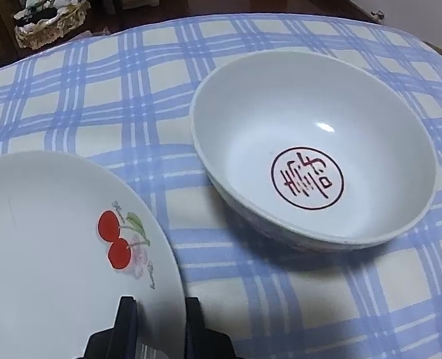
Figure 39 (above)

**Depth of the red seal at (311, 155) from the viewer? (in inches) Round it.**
7

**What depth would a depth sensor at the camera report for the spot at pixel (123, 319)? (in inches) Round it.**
4

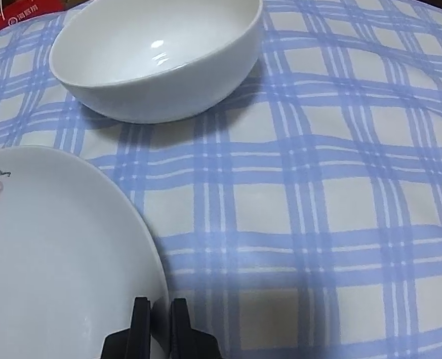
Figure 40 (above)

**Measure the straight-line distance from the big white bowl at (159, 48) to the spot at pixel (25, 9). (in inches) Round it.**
29

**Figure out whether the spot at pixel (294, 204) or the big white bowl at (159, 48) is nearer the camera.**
spot at pixel (294, 204)

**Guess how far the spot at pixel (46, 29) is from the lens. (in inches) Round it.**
10

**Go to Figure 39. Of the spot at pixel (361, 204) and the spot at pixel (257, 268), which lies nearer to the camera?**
spot at pixel (257, 268)

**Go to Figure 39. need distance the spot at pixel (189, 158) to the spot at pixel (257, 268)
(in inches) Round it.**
3

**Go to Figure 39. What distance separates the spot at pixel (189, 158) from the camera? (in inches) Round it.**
7

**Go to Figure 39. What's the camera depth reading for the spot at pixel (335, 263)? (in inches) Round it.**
6

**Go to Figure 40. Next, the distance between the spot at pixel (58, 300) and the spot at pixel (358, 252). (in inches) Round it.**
6

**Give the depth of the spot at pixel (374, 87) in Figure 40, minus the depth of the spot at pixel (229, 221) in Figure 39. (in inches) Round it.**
2

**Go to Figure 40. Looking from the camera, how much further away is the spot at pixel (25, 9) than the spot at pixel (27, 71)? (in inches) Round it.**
16

